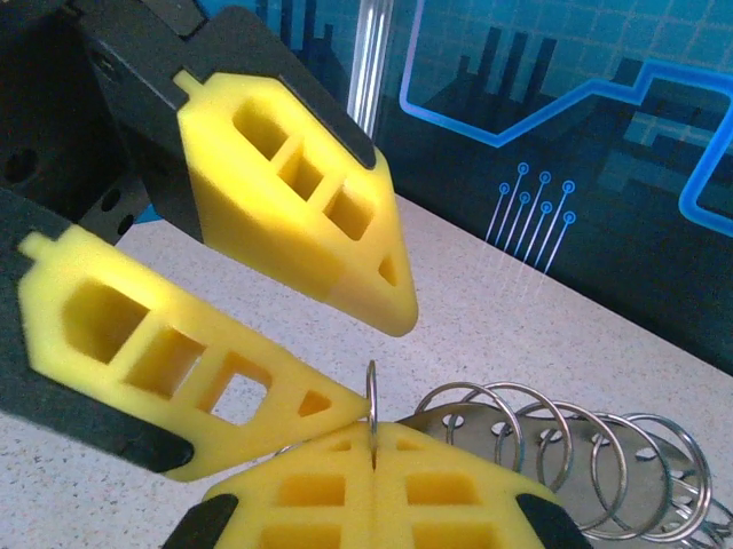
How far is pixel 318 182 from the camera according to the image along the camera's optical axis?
0.096m

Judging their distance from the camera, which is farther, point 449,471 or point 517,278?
point 517,278

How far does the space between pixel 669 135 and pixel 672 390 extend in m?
0.293

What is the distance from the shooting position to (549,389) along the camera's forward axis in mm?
451

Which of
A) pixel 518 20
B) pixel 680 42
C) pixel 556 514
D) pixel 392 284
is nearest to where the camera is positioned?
pixel 556 514

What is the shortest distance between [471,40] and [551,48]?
0.421 feet

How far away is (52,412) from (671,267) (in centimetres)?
64.8

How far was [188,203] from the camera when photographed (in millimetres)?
104

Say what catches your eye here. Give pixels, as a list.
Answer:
- keyring [372, 389]

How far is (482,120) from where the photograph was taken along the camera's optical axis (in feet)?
2.256

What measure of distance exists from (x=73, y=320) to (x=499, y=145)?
2.270ft

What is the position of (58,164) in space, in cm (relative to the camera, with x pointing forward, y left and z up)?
(8.5, 5.9, 2.2)

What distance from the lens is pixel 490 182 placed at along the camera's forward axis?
704mm

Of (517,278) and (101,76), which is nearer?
(101,76)

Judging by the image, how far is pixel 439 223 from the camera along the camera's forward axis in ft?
2.464

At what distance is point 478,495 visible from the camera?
65 mm

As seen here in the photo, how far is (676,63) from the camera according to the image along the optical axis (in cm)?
49.8

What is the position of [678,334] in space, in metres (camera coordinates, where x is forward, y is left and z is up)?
(0.564, -0.395, -0.071)
